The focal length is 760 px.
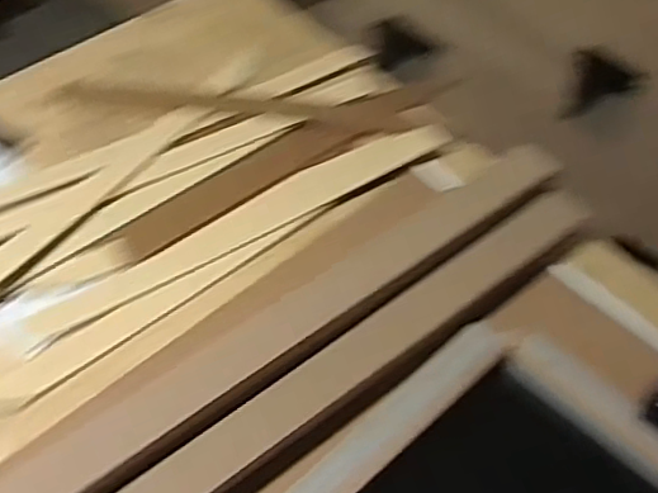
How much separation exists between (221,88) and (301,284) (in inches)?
15.59

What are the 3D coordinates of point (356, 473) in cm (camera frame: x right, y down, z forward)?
(2.7, 22.1, 72.6)

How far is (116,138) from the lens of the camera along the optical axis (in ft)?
3.47

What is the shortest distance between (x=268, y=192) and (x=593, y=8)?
0.74m

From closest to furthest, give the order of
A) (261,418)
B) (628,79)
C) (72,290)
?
1. (261,418)
2. (72,290)
3. (628,79)

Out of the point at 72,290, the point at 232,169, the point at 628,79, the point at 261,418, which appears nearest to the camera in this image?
the point at 261,418

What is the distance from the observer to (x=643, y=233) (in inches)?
57.53

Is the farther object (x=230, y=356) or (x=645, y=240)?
(x=645, y=240)

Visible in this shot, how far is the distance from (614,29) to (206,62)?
0.71m

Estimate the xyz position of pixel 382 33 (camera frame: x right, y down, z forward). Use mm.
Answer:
(115, -452, 1669)

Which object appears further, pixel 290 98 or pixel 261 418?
pixel 290 98

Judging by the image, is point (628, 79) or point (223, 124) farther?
point (628, 79)

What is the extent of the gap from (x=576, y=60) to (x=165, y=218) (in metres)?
0.85

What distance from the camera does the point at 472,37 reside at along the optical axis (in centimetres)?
154.8

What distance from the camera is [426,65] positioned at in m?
1.64

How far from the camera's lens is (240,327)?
33.04 inches

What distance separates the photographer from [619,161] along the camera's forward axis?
1434 millimetres

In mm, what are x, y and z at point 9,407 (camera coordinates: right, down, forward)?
(-343, 174, 818)

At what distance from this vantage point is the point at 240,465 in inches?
30.96

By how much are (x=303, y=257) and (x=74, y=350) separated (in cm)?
27.9

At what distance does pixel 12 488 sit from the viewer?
0.73 metres

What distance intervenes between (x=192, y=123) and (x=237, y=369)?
15.52 inches

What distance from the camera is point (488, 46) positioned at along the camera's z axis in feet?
5.02
